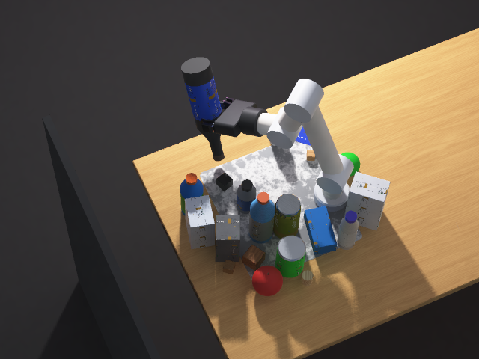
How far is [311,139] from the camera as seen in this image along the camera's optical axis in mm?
3128

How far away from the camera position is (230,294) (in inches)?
127.60

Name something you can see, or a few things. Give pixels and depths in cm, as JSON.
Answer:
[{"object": "bottle", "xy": [348, 230], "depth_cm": 321.4}, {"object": "box", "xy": [200, 221], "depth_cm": 319.9}]

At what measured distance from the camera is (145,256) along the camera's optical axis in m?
3.98

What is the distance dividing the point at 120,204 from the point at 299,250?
1036 mm

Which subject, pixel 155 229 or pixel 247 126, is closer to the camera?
pixel 247 126

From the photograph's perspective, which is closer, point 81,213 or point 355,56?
point 81,213

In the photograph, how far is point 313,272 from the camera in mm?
3276

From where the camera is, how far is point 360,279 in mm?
3269

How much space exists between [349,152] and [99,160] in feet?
3.52

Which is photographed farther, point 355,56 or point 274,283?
point 355,56

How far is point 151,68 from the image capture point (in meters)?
4.32

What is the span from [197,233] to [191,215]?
54 mm

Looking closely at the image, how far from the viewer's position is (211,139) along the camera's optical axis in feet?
10.95

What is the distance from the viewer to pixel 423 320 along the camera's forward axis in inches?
153.02

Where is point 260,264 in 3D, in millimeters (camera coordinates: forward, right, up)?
(3273, 54, -222)

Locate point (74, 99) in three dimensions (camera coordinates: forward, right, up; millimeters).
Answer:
(4253, -560, 270)

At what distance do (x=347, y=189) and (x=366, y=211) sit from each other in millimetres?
115
